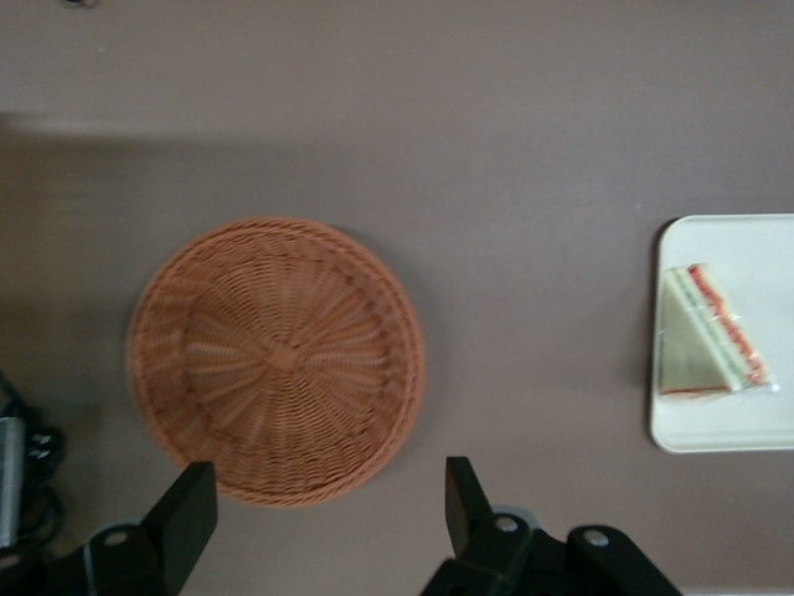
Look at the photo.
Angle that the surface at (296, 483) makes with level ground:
48 degrees
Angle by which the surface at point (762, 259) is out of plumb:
90 degrees
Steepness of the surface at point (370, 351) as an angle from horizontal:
4 degrees
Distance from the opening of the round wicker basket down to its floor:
4.6 centimetres
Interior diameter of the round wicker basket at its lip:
27.2 centimetres
